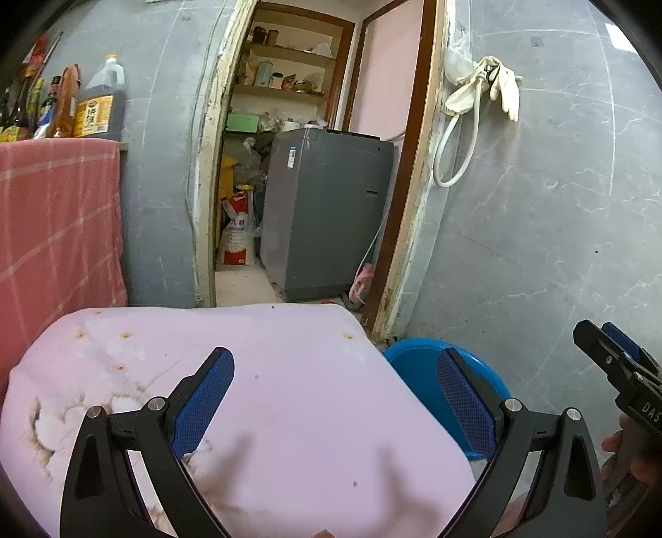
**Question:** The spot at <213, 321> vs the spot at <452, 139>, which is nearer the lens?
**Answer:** spot at <213, 321>

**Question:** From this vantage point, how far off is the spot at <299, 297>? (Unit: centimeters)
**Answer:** 129.3

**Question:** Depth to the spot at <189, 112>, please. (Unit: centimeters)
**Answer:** 45.6

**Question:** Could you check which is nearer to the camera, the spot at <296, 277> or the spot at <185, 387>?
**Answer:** spot at <185, 387>

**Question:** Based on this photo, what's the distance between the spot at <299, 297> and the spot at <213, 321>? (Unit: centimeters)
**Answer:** 101.3

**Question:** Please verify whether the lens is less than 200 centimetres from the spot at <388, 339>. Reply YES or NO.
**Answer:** YES

